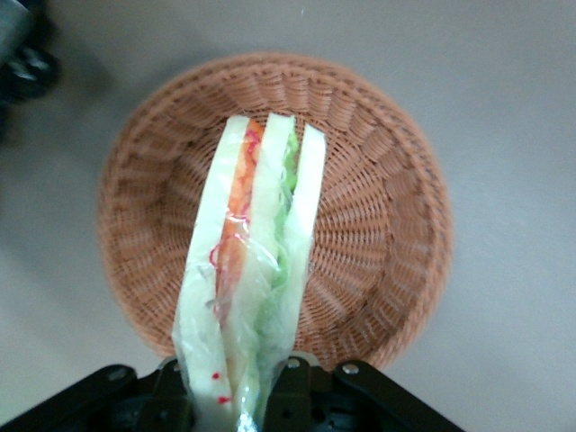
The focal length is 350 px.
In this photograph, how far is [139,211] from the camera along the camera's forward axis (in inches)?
12.35

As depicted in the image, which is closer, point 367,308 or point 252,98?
point 252,98

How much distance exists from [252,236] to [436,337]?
29.9 cm

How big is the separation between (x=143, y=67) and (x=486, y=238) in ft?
1.149

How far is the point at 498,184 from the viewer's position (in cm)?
30.9

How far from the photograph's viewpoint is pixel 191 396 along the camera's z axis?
0.100 meters

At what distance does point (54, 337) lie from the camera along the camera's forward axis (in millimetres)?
390

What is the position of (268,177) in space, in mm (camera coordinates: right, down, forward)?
(-8, -16, 127)

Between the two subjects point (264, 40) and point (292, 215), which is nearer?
point (292, 215)

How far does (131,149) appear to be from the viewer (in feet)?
0.912

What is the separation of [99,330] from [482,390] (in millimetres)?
411

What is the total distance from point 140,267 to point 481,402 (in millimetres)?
367

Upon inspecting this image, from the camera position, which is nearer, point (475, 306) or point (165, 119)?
point (165, 119)

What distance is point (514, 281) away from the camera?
32.6 centimetres

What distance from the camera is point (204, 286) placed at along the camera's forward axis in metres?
0.111

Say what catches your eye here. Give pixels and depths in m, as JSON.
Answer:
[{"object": "round reddish-brown woven wicker basket", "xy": [377, 226], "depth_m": 0.313}, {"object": "small triangular wedge sandwich", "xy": [253, 270], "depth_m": 0.114}]

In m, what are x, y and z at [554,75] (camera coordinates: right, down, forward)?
(0.217, -0.120, 0.286)

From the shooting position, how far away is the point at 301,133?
0.300 meters
